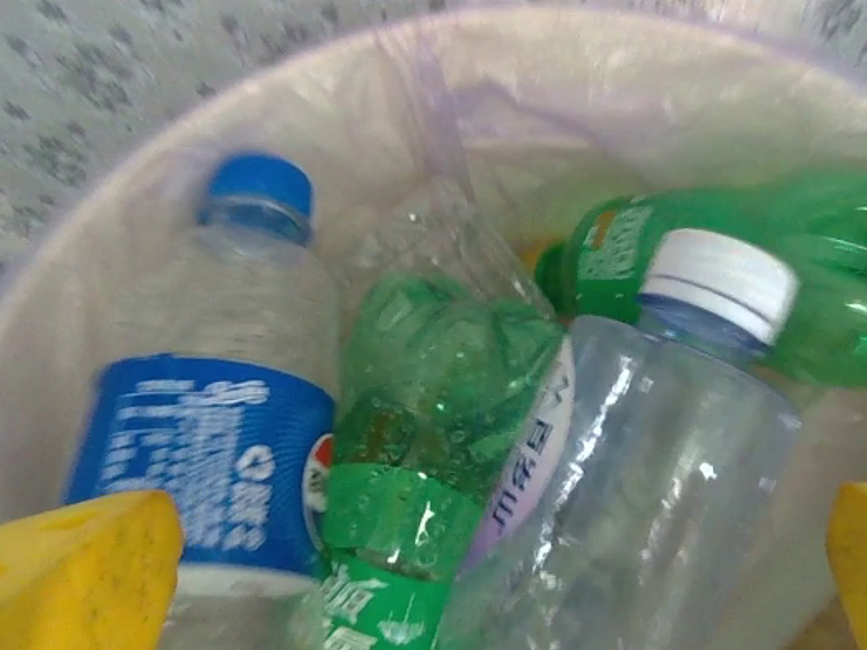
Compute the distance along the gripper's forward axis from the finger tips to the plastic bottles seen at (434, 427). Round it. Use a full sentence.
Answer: Looking down the gripper's axis, the fingertips are behind the plastic bottles seen at (434, 427) by 7 centimeters.
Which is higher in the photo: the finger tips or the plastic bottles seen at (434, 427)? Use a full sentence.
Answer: The plastic bottles seen at (434, 427) is higher in the photo.
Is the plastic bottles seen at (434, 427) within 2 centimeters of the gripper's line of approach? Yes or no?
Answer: no
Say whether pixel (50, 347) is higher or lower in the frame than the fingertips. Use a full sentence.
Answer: In the frame, pixel (50, 347) appears higher than the fingertips.
